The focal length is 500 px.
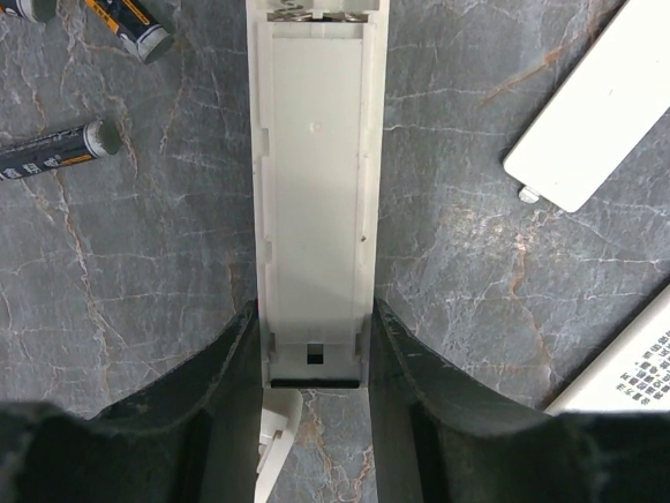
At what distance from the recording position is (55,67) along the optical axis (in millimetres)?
131

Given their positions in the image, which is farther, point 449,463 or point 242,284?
point 242,284

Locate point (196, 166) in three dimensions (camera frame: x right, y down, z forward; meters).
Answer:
(-0.039, -0.024, 0.139)

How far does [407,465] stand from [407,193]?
0.249ft

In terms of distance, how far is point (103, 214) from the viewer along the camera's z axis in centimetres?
14.7

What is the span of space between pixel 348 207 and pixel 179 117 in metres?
0.06

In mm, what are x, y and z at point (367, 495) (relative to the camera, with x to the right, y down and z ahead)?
(12, 89, 183)

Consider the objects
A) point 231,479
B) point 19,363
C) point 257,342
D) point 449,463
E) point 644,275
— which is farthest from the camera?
point 19,363

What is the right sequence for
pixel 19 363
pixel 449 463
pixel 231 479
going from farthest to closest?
pixel 19 363, pixel 231 479, pixel 449 463

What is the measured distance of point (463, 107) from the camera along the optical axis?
0.13 meters

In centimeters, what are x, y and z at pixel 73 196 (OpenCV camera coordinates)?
(-7.8, -1.6, 14.6)

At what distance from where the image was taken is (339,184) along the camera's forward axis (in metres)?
0.11

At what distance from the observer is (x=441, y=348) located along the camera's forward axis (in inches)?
6.11

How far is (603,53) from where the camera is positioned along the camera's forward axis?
116mm

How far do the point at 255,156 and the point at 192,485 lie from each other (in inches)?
2.77

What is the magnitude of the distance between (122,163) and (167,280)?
0.04m

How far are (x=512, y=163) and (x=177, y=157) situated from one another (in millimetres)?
90

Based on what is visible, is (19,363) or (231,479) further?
(19,363)

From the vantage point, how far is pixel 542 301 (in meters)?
0.15

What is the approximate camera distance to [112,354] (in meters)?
0.17

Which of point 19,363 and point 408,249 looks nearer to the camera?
point 408,249

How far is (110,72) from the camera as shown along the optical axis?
0.428ft

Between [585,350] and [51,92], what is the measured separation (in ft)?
0.56
